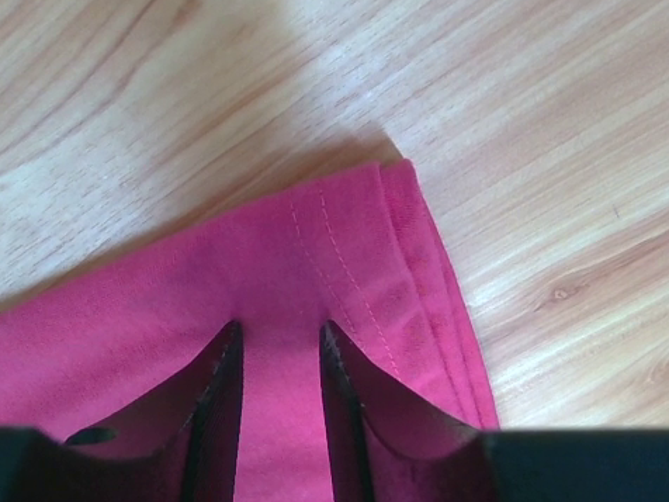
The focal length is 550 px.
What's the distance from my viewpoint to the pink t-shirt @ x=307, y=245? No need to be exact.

Roughly 13 centimetres.

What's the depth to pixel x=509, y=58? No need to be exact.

I'd estimate 13 centimetres.

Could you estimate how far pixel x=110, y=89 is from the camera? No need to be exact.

11 centimetres.

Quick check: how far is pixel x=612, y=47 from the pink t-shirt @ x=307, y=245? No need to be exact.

8 centimetres or so.

